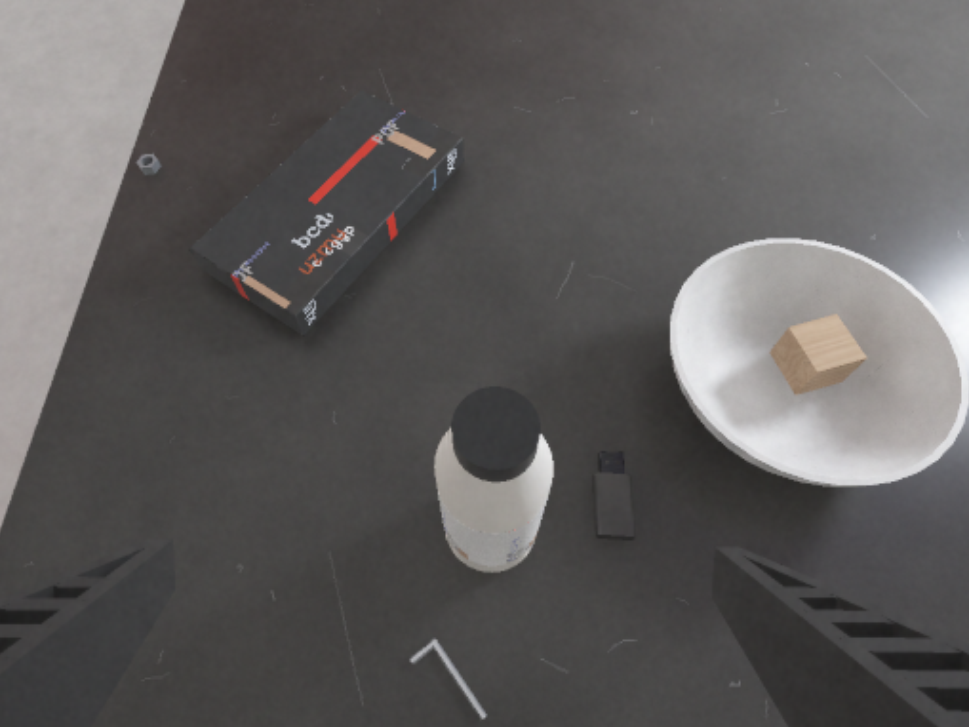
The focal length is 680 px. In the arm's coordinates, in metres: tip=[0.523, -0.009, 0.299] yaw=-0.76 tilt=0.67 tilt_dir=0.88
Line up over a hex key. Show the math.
Hex key: at (452, 670)
Where the gripper would land if lowered straight down: (465, 671)
Offset right in the image ≈ -0.007 m
Offset up in the image ≈ 0.000 m
Image right, in the arm's axes = (cos(yaw), sin(yaw)) = (cos(-0.76), sin(-0.76)) = (0.725, -0.689)
Image up, in the arm's axes = (-sin(yaw), cos(yaw)) = (0.689, 0.725)
Move = offset right · image right + offset up · image up = -0.007 · (0.725, -0.689) + 0.000 · (0.689, 0.725) = (-0.005, 0.005) m
Goal = tip + move = (0.523, -0.009) + (-0.005, 0.005) = (0.518, -0.004) m
Length of the move = √((-0.005)² + 0.005²) = 0.007 m
Already lined up (within 0.02 m)? 0.007 < 0.02, so yes
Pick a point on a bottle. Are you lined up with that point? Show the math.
Bottle: at (494, 478)
Where the gripper would land if lowered straight down: (465, 671)
Offset right in the image ≈ 0.011 m
Offset up in the image ≈ 0.051 m
Image right, in the arm's axes = (cos(yaw), sin(yaw)) = (cos(-0.76), sin(-0.76)) = (0.725, -0.689)
Image up, in the arm's axes = (-sin(yaw), cos(yaw)) = (0.689, 0.725)
Move = offset right · image right + offset up · image up = 0.011 · (0.725, -0.689) + 0.051 · (0.689, 0.725) = (0.043, 0.029) m
Goal = tip + move = (0.523, -0.009) + (0.043, 0.029) = (0.566, 0.020) m
Length of the move = √(0.043² + 0.029²) = 0.052 m
Lined up (within 0.02 m)? 0.052 ≥ 0.02, so no
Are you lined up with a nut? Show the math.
Nut: at (149, 164)
Where the gripper would land if lowered straight down: (465, 671)
Offset right in the image ≈ -0.218 m
Offset up in the image ≈ 0.309 m
Image right, in the arm's axes = (cos(yaw), sin(yaw)) = (cos(-0.76), sin(-0.76)) = (0.725, -0.689)
Image up, in the arm's axes = (-sin(yaw), cos(yaw)) = (0.689, 0.725)
Move = offset right · image right + offset up · image up = -0.218 · (0.725, -0.689) + 0.309 · (0.689, 0.725) = (0.055, 0.374) m
Goal = tip + move = (0.523, -0.009) + (0.055, 0.374) = (0.578, 0.365) m
Length of the move = √(0.055² + 0.374²) = 0.378 m
Lined up (within 0.02 m)? 0.378 ≥ 0.02, so no
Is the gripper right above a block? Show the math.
Block: at (817, 354)
Where the gripper would land if lowered straight down: (465, 671)
Offset right in the image ≈ 0.175 m
Offset up in the image ≈ 0.142 m
Image right, in the arm's axes = (cos(yaw), sin(yaw)) = (cos(-0.76), sin(-0.76)) = (0.725, -0.689)
Image up, in the arm's axes = (-sin(yaw), cos(yaw)) = (0.689, 0.725)
Move = offset right · image right + offset up · image up = 0.175 · (0.725, -0.689) + 0.142 · (0.689, 0.725) = (0.225, -0.018) m
Goal = tip + move = (0.523, -0.009) + (0.225, -0.018) = (0.748, -0.027) m
Length of the move = √(0.225² + (-0.018)²) = 0.226 m
Lined up (within 0.02 m)? 0.226 ≥ 0.02, so no
